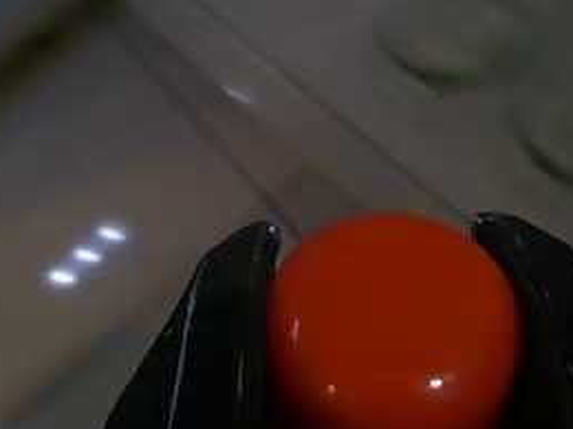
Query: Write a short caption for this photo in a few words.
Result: Orange-red rounded object between black gripper fingers
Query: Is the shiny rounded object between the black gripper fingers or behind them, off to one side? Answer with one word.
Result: Between
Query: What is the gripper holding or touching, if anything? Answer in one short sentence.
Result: The gripper appears to be holding a smooth, rounded orange-red object between its black fingers.
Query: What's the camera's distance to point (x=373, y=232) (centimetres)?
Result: ~9.4 centimeters
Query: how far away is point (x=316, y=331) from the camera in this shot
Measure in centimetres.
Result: ~8.4 centimeters
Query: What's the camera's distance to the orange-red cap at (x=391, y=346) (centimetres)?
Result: ~8.2 centimeters
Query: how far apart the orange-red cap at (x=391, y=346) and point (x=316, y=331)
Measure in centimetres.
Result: ~0.7 centimeters
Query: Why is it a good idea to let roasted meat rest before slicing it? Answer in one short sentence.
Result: Resting helps the meat keep more of its juices when it is cut.
